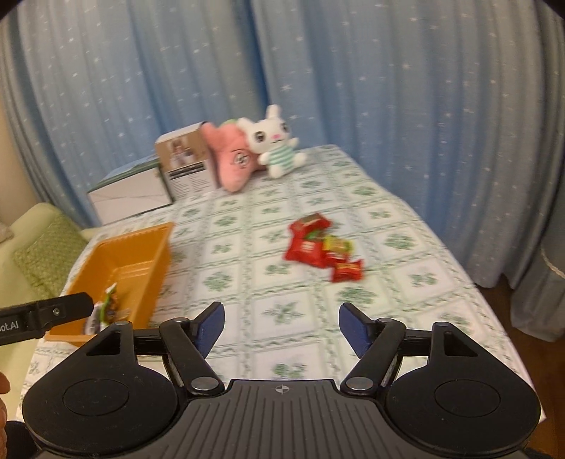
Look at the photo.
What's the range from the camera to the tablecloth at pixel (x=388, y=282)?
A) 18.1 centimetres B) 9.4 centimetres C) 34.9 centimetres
C)
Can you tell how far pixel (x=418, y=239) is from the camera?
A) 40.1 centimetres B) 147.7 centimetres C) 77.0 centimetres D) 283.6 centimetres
A)
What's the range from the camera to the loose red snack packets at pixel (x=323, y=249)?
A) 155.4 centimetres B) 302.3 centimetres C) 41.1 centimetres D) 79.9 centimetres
C)
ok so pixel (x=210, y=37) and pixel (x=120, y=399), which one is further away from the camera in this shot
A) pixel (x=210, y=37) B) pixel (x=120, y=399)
A)
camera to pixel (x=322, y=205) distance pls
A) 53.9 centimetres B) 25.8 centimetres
A)
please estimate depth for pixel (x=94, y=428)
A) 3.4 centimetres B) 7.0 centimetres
A)
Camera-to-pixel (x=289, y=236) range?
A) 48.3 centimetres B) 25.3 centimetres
A)
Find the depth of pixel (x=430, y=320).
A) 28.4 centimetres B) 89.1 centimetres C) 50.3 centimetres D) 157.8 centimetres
A)
